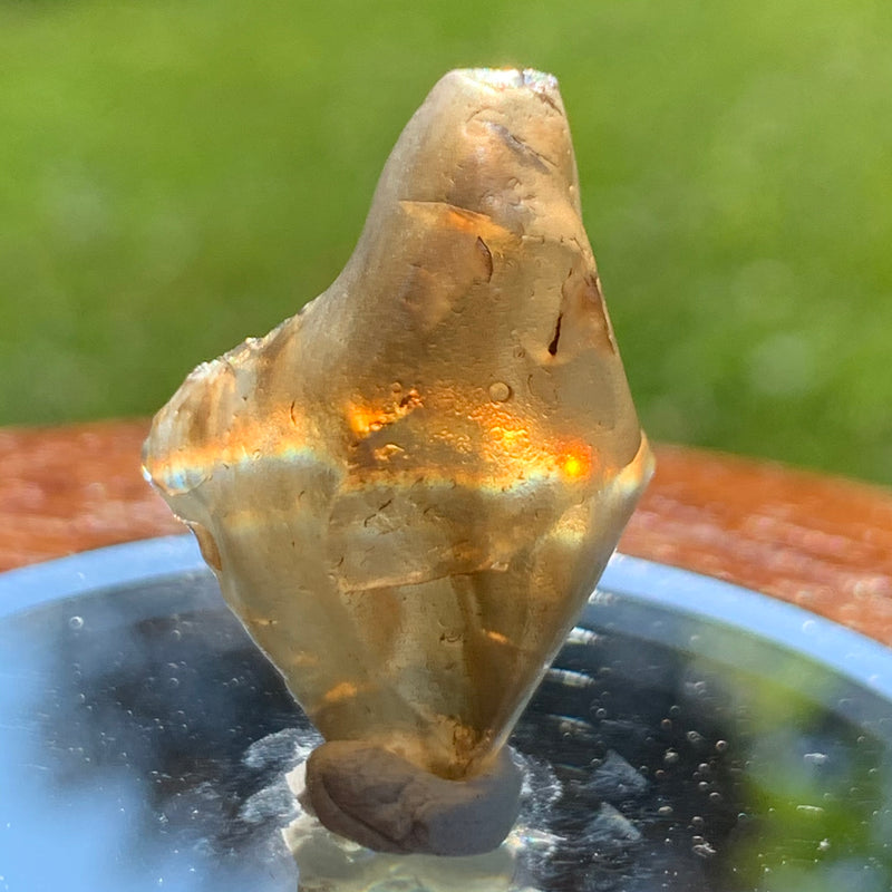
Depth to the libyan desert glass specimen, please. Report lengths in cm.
Approximately 9cm
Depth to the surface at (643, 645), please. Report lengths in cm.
Approximately 12cm
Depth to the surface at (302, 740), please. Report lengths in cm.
Approximately 11cm
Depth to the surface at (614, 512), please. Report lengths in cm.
Approximately 10cm
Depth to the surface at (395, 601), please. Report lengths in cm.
Approximately 10cm
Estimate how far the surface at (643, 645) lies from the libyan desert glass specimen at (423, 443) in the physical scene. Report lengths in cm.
Approximately 3cm
